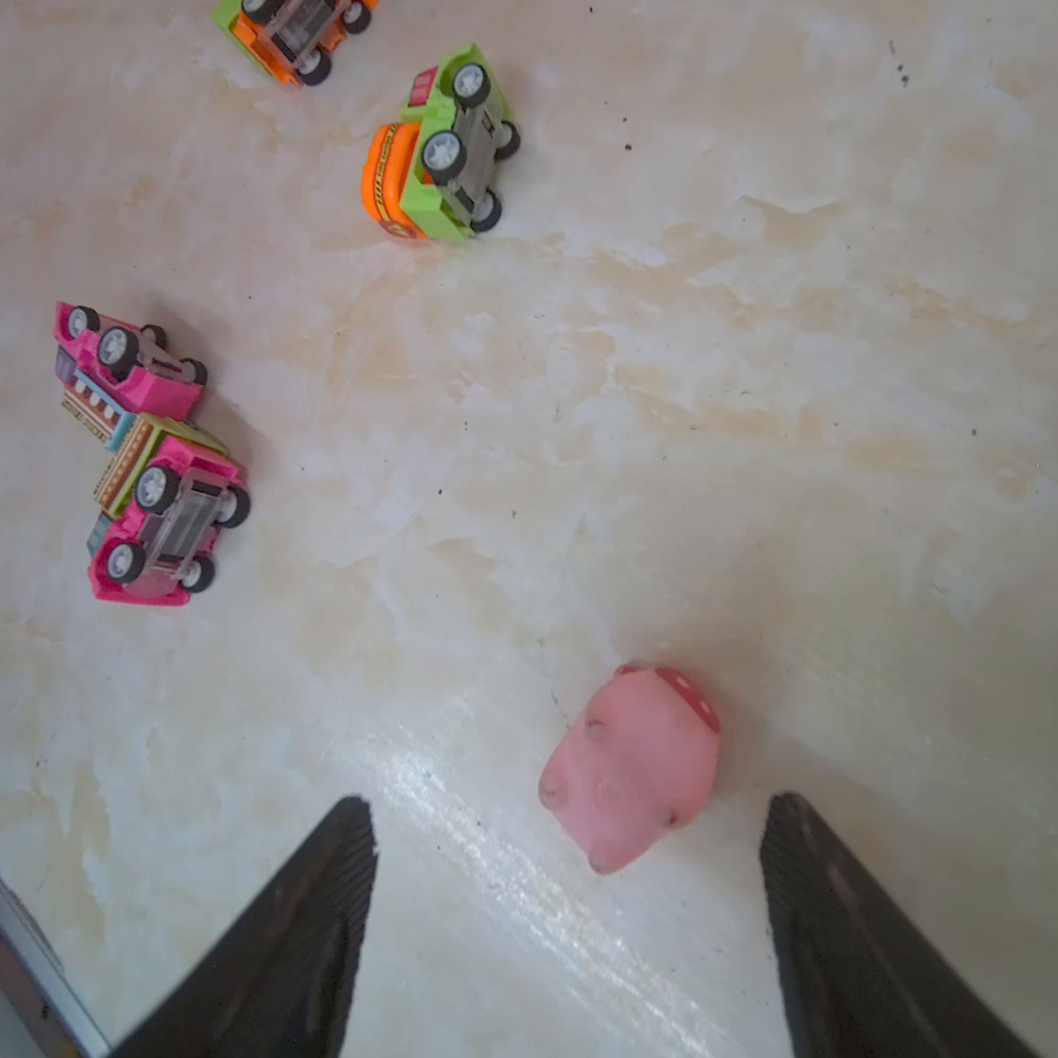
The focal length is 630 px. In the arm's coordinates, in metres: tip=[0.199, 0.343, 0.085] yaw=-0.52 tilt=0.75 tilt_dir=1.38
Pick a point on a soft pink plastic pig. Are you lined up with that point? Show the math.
Soft pink plastic pig: at (629, 771)
Going straight down, the gripper lands at: (616, 768)
Gap right in the image ≈ 0.003 m
Gap up in the image ≈ -0.001 m
Image right, in the arm's axes = (cos(yaw), sin(yaw)) = (cos(-0.52), sin(-0.52)) = (0.868, -0.497)
Image up, in the arm's axes = (-sin(yaw), cos(yaw)) = (0.497, 0.868)
Move = gap right × image right + gap up × image up = 0.003 × (0.868, -0.497) + (-0.001) × (0.497, 0.868) = (0.002, -0.002) m
Goal = tip + move = (0.199, 0.343) + (0.002, -0.002) = (0.201, 0.341) m
Distance to move = √(0.002² + (-0.002)²) = 0.003 m
Lined up (within 0.02 m)? 0.003 < 0.02, so yes
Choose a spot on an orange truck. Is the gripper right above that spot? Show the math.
Orange truck: at (299, 0)
Going straight down, the gripper lands at: (616, 768)
Gap right in the image ≈ -0.106 m
Gap up in the image ≈ 0.224 m
Image right, in the arm's axes = (cos(yaw), sin(yaw)) = (cos(-0.52), sin(-0.52)) = (0.868, -0.497)
Image up, in the arm's axes = (-sin(yaw), cos(yaw)) = (0.497, 0.868)
Move = gap right × image right + gap up × image up = -0.106 × (0.868, -0.497) + 0.224 × (0.497, 0.868) = (0.019, 0.247) m
Goal = tip + move = (0.199, 0.343) + (0.019, 0.247) = (0.218, 0.590) m
Distance to move = √(0.019² + 0.247²) = 0.248 m
Lined up (within 0.02 m)? 0.248 ≥ 0.02, so no
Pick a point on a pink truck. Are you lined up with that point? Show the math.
Pink truck: at (118, 374)
Going straight down, the gripper lands at: (616, 768)
Gap right in the image ≈ -0.158 m
Gap up in the image ≈ 0.101 m
Image right, in the arm's axes = (cos(yaw), sin(yaw)) = (cos(-0.52), sin(-0.52)) = (0.868, -0.497)
Image up, in the arm's axes = (-sin(yaw), cos(yaw)) = (0.497, 0.868)
Move = gap right × image right + gap up × image up = -0.158 × (0.868, -0.497) + 0.101 × (0.497, 0.868) = (-0.087, 0.166) m
Goal = tip + move = (0.199, 0.343) + (-0.087, 0.166) = (0.112, 0.509) m
Distance to move = √((-0.087)² + 0.166²) = 0.187 m
Lined up (within 0.02 m)? 0.187 ≥ 0.02, so no
